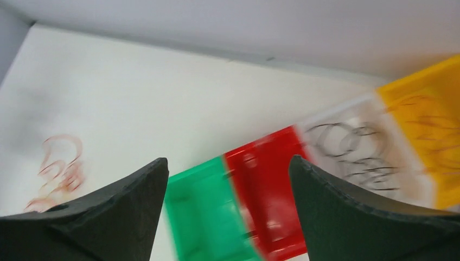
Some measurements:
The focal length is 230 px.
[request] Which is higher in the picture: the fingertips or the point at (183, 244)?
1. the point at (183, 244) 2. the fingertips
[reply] 2.
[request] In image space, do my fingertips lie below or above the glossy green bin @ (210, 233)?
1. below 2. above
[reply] 2.
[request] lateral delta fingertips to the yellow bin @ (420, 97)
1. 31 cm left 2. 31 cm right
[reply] 2.
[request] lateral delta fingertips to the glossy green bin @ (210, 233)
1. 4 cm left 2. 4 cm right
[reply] 1.
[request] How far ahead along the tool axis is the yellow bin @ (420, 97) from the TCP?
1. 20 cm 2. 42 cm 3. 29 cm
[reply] 1.
